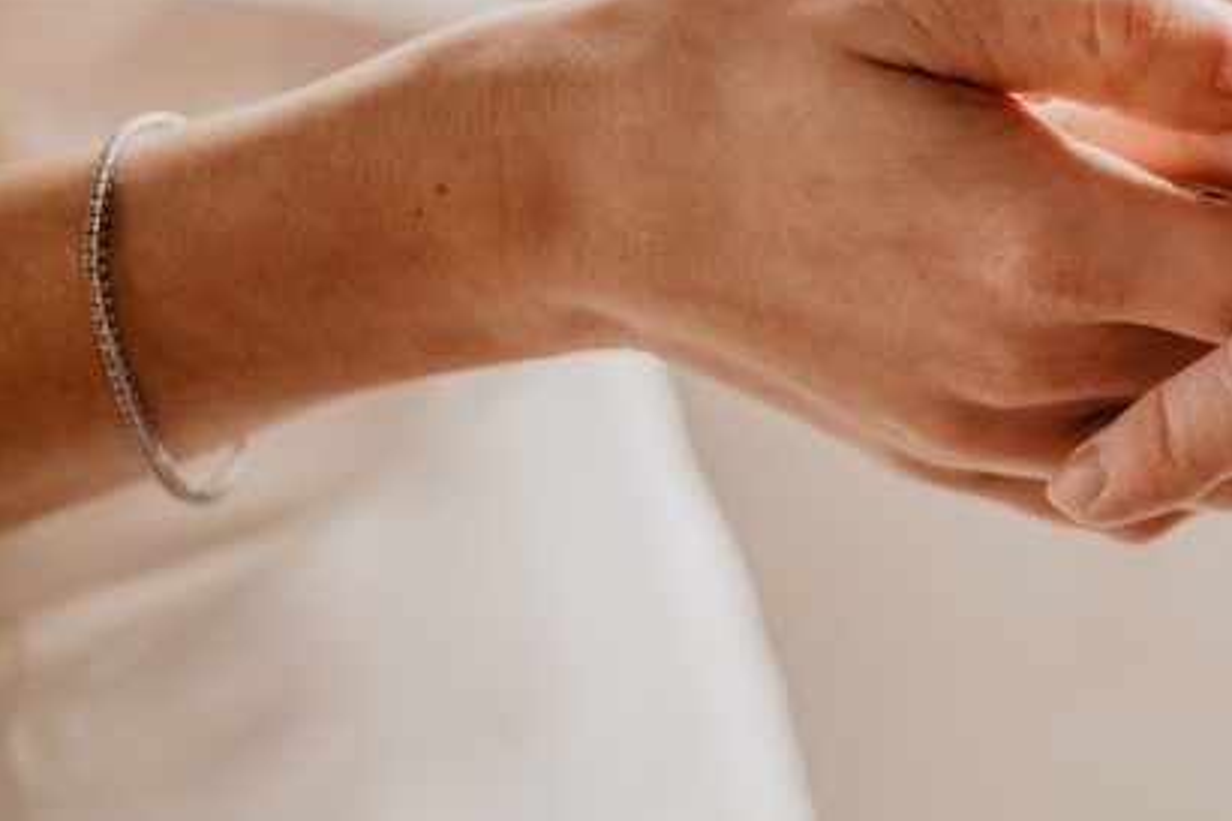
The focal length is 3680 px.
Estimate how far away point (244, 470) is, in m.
0.569
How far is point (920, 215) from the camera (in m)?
0.513
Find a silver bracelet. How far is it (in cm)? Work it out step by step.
Position in the image: (118, 344)
Edge pixels: (103, 145), (181, 500)
Size in pixels = √((181 - 103)² + (500 - 145)²) = 363 px
Actual size ≈ 5.2 cm
Distance from the camera = focal length × actual size / size in pixels = 3680 × 5.2 / 363 = 52.7 cm
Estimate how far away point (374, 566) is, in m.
0.590
